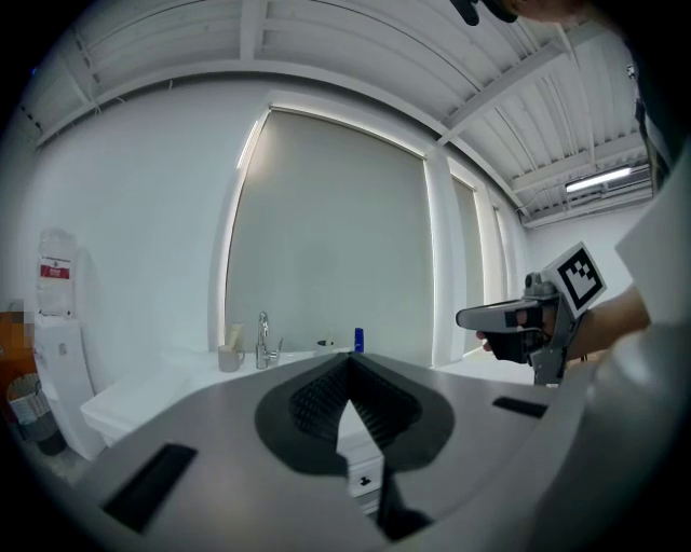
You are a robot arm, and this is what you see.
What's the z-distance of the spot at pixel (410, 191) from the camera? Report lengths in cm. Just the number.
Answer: 128.0
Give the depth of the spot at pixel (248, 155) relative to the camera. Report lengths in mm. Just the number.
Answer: 783
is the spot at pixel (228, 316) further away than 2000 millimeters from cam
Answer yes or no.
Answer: No.
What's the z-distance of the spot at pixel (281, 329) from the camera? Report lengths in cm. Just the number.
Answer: 79.5
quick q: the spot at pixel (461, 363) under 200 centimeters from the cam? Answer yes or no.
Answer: Yes.
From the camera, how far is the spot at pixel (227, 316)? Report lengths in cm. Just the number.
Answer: 69.6
